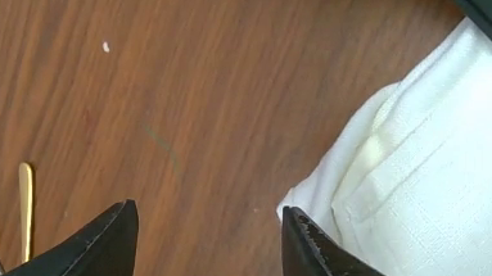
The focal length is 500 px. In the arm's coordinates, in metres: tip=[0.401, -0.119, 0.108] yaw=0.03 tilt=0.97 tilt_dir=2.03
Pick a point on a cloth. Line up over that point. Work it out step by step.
Cloth: pixel (479, 163)
Going straight down, the gripper lands at: (304, 195)
Gap right in the picture ≈ 0.067 m
Gap up in the picture ≈ 0.015 m
Picture right, in the arm's axes = (cos(yaw), sin(yaw)) = (cos(0.03), sin(0.03)) = (1.000, 0.030)
Picture up, in the arm's axes = (-sin(yaw), cos(yaw)) = (-0.030, 1.000)
Move = gap right · picture right + gap up · picture up = 0.067 · (1.000, 0.030) + 0.015 · (-0.030, 1.000) = (0.067, 0.017) m
New position = tip + move = (0.401, -0.119) + (0.067, 0.017) = (0.468, -0.102) m
Length of the move = √(0.067² + 0.017²) = 0.069 m
Already lined up (within 0.02 m)? 0.069 ≥ 0.02, so no
